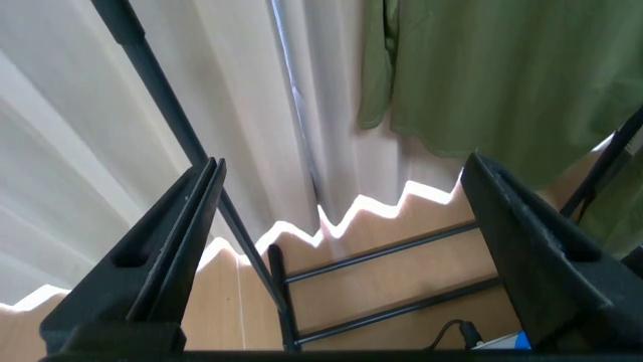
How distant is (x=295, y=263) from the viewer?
0.978 meters

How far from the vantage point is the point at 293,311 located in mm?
901

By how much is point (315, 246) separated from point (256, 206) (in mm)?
267

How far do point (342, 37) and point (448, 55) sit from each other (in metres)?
0.182

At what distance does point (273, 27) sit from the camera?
512 millimetres

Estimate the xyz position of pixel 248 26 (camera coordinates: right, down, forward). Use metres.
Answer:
(-0.111, -0.237, 0.503)

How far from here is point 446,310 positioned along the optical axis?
86.7 cm

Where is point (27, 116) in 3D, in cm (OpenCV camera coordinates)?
(-47.5, -10.2, 52.2)

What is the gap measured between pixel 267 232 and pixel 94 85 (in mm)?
563

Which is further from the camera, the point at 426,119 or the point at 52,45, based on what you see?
the point at 426,119

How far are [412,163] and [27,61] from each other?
0.830 m

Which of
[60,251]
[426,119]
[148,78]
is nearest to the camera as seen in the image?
[148,78]

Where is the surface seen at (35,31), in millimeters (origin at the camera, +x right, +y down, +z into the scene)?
(-381, -197, 431)

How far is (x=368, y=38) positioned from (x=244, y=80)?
22.7 cm

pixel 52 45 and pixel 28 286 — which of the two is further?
pixel 28 286

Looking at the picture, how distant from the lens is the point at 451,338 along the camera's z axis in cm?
82.3

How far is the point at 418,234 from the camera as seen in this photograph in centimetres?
99.0

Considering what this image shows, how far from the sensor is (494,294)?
87.0 centimetres

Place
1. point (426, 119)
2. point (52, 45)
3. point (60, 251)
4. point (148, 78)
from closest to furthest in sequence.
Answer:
1. point (148, 78)
2. point (52, 45)
3. point (426, 119)
4. point (60, 251)

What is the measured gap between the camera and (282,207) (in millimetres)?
876

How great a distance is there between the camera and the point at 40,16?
1.384 feet

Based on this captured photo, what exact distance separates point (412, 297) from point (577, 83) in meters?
0.657

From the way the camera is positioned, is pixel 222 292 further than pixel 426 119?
Yes
